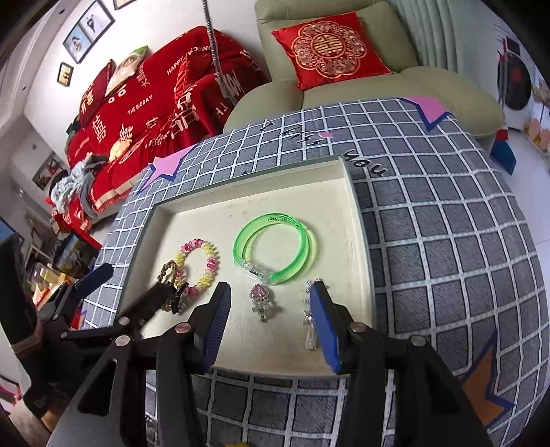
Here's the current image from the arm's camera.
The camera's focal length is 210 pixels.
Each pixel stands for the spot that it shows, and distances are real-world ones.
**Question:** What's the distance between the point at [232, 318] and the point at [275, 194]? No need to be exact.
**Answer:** ~152 mm

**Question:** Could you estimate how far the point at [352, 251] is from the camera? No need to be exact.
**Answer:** ~185 mm

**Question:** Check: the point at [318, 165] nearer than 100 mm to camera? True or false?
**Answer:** False

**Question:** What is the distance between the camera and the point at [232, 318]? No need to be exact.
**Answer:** ~191 mm

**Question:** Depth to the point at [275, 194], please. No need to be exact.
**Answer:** ~258 mm

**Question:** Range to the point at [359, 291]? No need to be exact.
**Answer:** ~164 mm

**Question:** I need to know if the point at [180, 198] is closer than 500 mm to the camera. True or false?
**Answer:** True

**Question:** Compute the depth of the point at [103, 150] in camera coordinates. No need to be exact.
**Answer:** ~1474 mm

